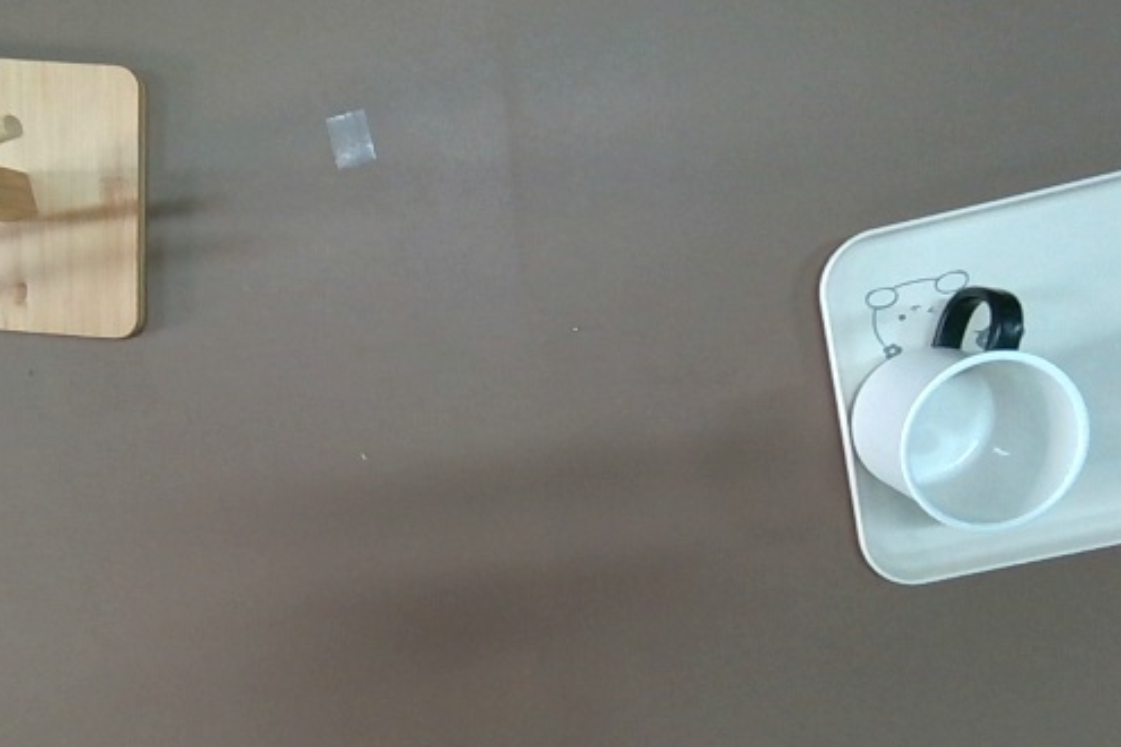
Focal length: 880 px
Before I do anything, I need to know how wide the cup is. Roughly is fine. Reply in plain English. The width of the cup is 4 inches.
